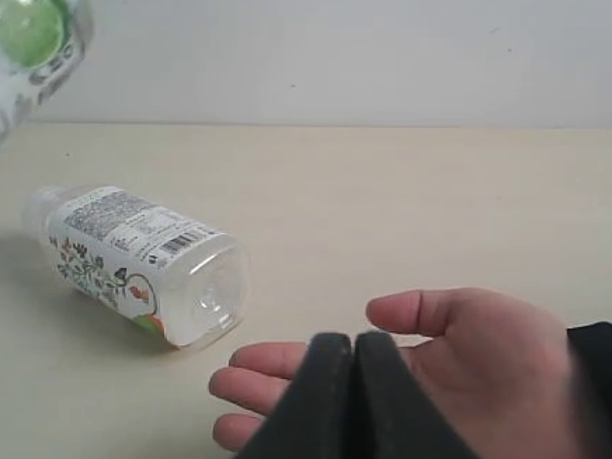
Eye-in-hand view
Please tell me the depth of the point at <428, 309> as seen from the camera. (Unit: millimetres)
That's 282 millimetres.
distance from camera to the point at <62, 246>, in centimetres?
That's 43.4 centimetres.
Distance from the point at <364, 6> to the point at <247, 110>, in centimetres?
Around 16.1 centimetres.
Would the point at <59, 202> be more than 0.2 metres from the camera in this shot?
Yes
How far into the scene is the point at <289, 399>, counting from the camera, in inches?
I'd say 3.7 inches.
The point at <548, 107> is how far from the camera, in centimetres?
Roughly 64.7 centimetres.
